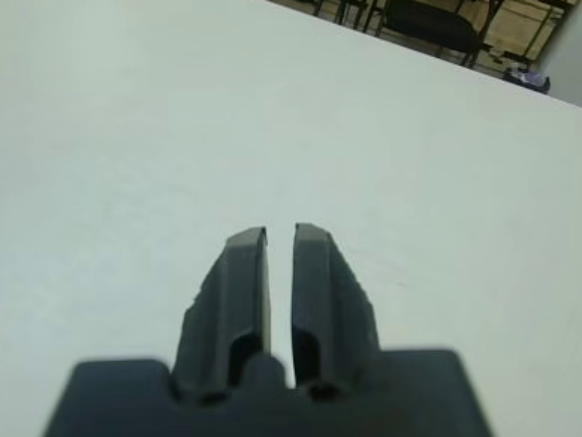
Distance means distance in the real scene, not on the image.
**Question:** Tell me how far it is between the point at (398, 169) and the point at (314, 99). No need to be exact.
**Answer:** 10cm

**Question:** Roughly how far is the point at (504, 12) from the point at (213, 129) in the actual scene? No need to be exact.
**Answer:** 232cm

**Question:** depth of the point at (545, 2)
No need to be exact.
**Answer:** 212cm

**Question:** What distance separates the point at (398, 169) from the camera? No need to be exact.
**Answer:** 32cm

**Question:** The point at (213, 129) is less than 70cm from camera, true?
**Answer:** yes

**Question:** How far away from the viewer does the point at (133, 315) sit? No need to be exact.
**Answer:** 17cm

